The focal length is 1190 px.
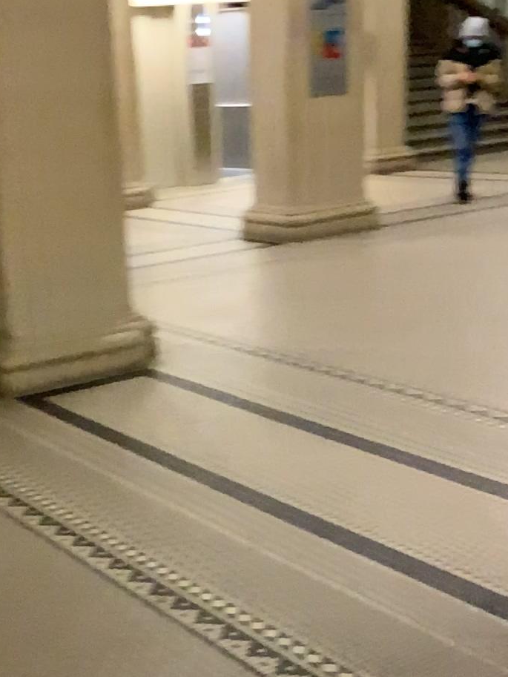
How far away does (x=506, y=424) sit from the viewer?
4.88m

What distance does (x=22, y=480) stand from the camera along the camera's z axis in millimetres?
4528

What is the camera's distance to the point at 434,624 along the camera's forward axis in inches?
129

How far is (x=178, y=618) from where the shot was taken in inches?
132

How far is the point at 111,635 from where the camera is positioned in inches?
128

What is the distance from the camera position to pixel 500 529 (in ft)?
12.7
